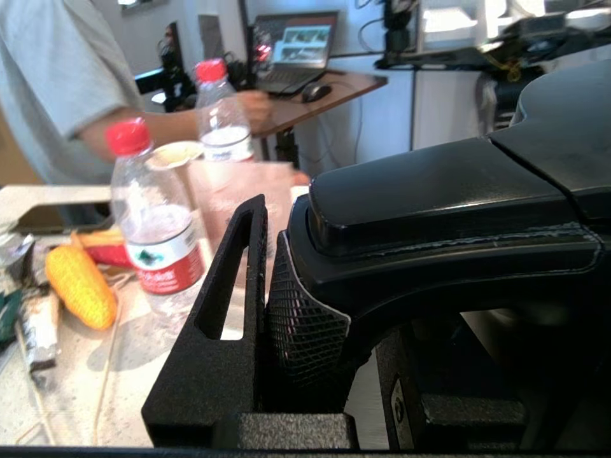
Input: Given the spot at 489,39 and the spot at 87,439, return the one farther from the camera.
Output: The spot at 489,39
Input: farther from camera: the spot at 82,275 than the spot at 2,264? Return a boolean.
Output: False
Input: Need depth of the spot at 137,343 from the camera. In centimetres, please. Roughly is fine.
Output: 40 centimeters
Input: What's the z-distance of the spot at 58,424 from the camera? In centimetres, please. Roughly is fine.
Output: 33 centimeters
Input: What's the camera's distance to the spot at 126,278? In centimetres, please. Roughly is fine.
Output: 48 centimeters
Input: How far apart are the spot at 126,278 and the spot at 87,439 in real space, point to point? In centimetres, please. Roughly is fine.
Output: 20 centimeters
